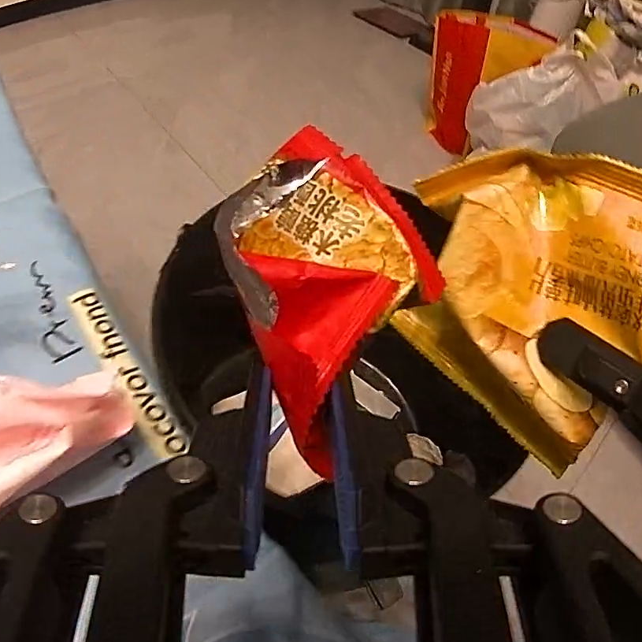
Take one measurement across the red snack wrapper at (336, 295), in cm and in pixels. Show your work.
Actual size ≈ 4.9 cm
Opposite edges: (252, 329), (434, 257)
Size in pixels = √((434 - 252)² + (329 - 257)²) = 196 px
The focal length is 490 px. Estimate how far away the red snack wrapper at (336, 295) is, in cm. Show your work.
Depth = focal length × actual size / size in pixels = 490 × 4.9 / 196 = 12.2 cm
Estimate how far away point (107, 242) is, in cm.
81.4
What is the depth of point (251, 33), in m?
1.526
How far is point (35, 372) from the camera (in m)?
0.201
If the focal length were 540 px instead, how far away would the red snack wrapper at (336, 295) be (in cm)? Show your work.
Depth = focal length × actual size / size in pixels = 540 × 4.9 / 196 = 13.5 cm
